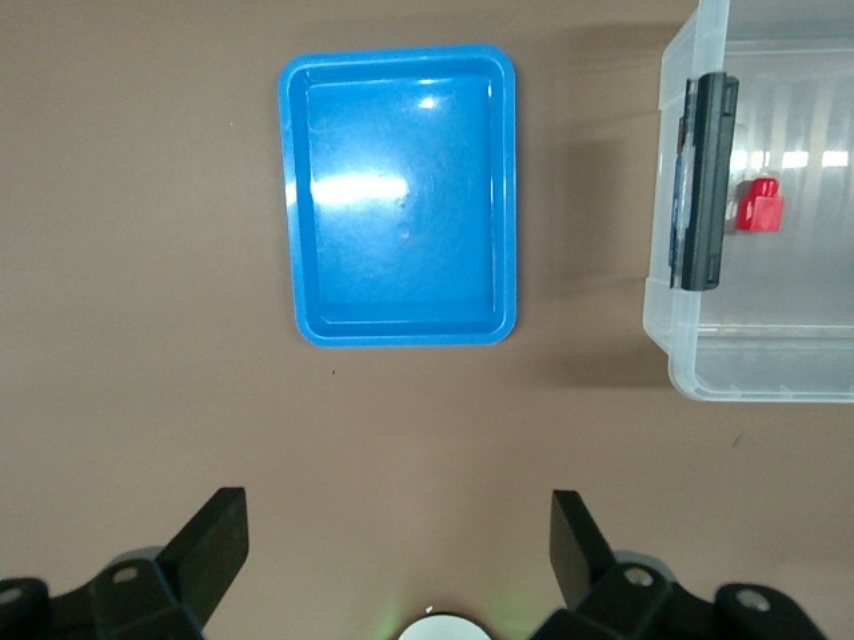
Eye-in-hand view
the blue tray width: 26.5 cm
the box camera distance: 46.7 cm
dist the blue tray @ column 400, row 215 to the red block @ column 759, row 206: 39.8 cm
camera range to the red block: 55.6 cm
